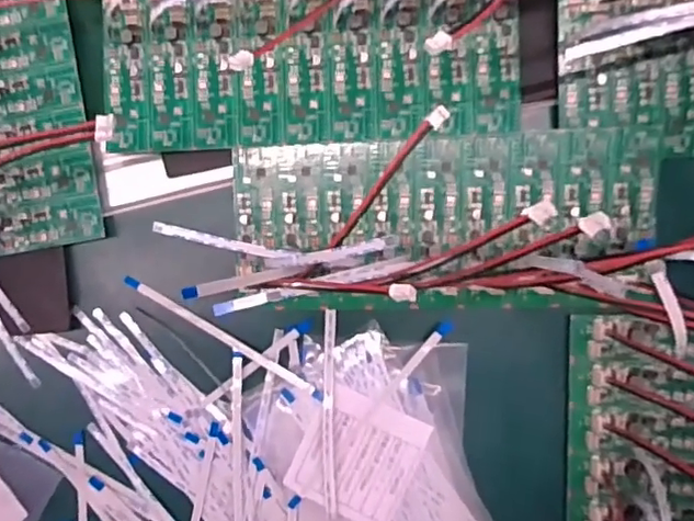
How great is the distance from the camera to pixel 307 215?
0.310 metres

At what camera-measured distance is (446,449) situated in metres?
0.314

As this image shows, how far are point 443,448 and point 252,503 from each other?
9.9 centimetres

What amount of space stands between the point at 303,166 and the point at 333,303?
7.0 centimetres

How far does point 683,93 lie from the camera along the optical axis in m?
0.321

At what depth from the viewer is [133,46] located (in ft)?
0.994

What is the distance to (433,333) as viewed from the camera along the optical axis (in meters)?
0.312

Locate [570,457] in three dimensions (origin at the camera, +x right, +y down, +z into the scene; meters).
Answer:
(0.106, 0.097, 0.322)

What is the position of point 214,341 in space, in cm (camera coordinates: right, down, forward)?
(-6.8, 4.1, 31.0)

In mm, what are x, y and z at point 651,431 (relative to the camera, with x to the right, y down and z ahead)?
(141, 82, 319)

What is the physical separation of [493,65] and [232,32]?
12.4 cm

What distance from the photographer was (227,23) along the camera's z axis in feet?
0.996

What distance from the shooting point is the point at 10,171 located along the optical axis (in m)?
0.295

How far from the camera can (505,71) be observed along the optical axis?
0.311 meters

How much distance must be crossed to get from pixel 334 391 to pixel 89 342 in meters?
0.129

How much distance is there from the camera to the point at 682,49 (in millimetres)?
317

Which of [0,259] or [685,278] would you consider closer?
[0,259]

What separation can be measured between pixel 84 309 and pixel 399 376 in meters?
0.164

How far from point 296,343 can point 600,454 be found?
15.4cm
